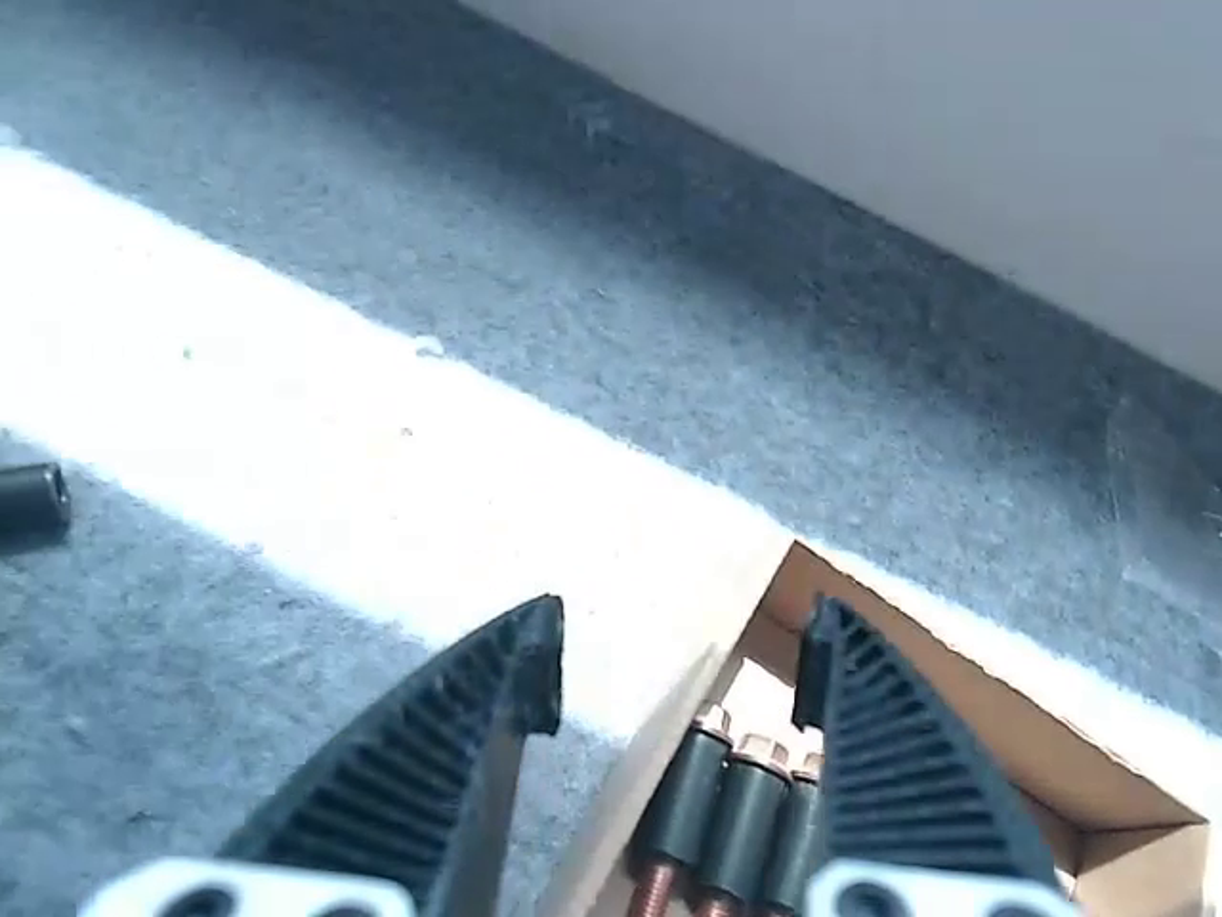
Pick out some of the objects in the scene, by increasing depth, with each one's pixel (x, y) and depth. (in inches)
- black cylinder: [35, 501]; 9.2 in
- black cylinder: [674, 824]; 9.3 in
- black cylinder: [737, 847]; 9.4 in
- cardboard box: [1123, 845]; 10.5 in

